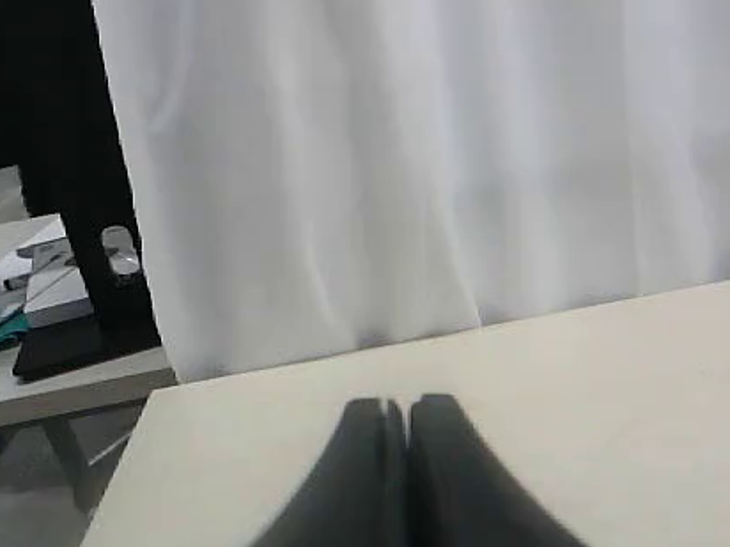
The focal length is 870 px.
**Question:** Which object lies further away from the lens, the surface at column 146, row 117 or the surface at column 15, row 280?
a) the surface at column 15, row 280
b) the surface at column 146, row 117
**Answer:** a

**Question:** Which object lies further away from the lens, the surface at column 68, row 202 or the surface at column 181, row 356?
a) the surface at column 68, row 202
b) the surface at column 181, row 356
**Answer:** a

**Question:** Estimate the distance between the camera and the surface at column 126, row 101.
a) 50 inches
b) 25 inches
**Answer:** b

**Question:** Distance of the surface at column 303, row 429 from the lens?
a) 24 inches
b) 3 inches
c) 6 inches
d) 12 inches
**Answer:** a

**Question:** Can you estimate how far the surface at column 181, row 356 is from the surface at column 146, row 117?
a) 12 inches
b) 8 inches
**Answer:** b

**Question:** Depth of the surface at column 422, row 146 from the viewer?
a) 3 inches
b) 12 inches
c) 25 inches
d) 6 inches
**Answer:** c

